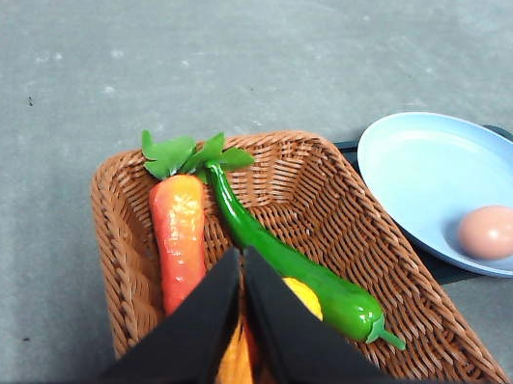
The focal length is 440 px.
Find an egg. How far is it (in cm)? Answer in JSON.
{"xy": [493, 232], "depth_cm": 36.4}
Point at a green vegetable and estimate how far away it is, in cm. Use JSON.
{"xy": [352, 311], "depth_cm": 27.8}
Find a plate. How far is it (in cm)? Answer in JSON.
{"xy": [433, 167], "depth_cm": 46.3}
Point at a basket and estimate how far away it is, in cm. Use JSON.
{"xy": [299, 188], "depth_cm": 38.0}
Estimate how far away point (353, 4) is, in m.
0.75
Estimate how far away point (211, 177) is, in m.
0.33
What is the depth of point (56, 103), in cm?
45.4
